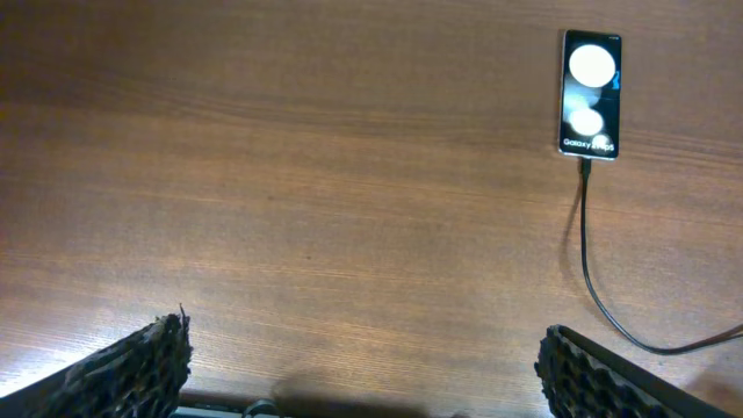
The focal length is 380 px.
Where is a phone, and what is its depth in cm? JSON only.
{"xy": [592, 50], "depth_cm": 46.9}
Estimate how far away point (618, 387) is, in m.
0.07
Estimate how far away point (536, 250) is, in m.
0.43
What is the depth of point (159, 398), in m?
0.08
